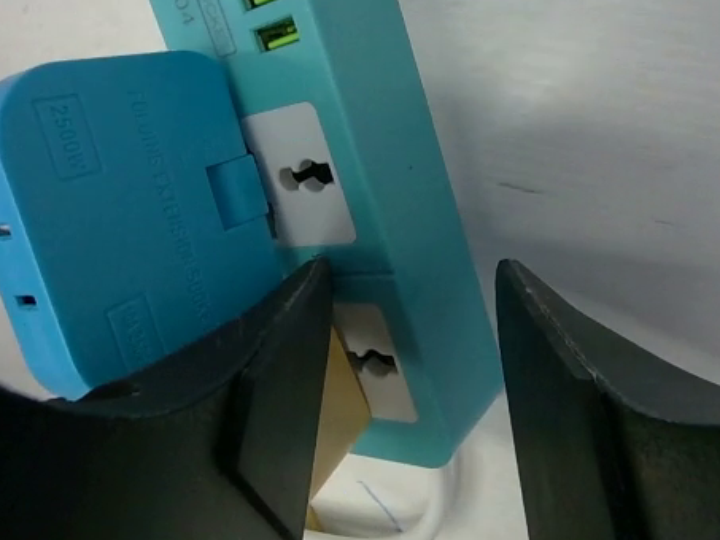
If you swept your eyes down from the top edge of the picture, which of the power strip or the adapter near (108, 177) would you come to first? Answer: The power strip
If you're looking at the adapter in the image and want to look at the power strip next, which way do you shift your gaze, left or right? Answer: Right
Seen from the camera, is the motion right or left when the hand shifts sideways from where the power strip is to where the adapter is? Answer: Left
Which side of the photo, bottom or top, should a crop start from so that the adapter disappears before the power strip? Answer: Bottom
